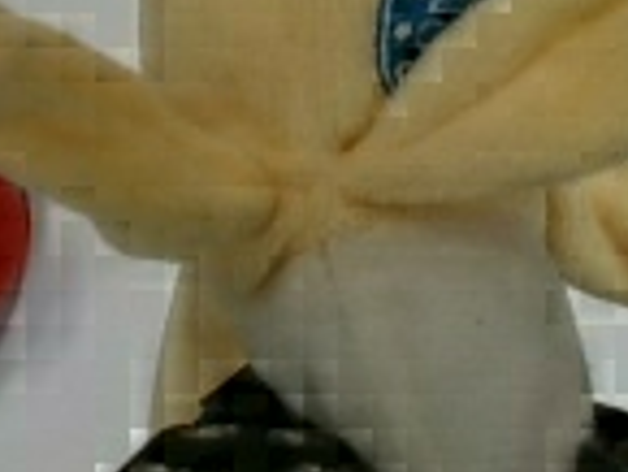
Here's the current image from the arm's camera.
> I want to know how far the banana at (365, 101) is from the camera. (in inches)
7.0
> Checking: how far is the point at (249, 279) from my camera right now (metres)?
0.172
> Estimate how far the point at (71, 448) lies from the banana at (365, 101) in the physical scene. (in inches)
19.0
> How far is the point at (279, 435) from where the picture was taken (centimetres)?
13.9
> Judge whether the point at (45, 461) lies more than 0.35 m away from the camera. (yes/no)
yes
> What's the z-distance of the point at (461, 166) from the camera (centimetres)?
17.2
